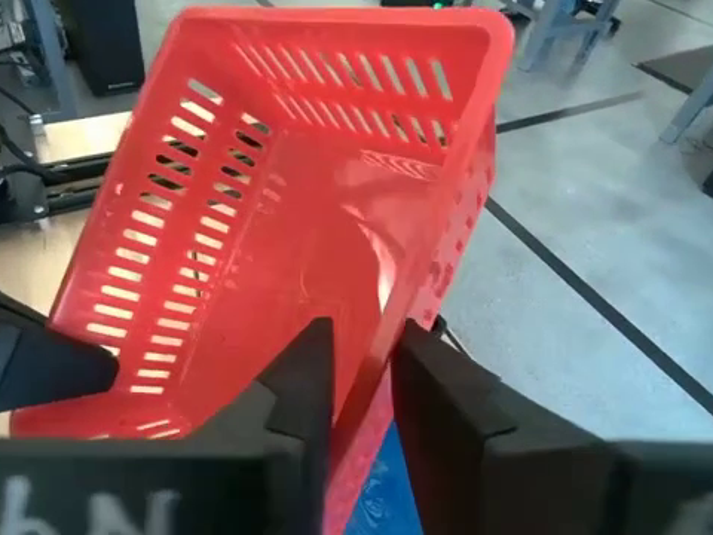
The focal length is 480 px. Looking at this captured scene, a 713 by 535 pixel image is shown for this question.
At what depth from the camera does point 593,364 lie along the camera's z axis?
1.46 meters

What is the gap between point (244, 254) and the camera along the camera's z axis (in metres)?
0.20

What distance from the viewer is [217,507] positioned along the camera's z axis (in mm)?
32

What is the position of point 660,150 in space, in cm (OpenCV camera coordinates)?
(145.9, -56.6, 242.8)

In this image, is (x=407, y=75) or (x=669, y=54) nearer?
(x=407, y=75)

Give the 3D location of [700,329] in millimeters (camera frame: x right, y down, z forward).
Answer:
(1116, 201, 1655)

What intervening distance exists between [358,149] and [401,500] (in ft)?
0.76

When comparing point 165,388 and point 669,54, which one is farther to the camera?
point 669,54

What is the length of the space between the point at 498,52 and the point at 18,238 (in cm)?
53.7

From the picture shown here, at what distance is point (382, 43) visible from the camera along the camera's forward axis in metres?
0.13

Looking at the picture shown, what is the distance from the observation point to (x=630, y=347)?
1538 mm

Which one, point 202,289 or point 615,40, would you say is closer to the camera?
point 202,289

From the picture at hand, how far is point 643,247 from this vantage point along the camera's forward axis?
74.65 inches

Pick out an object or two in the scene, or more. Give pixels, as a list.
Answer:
- basket wall (363, 349)

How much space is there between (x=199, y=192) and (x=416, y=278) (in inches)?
4.91

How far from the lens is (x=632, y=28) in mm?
3544

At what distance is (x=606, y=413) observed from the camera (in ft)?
4.42

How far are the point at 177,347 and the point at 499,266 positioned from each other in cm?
157.9
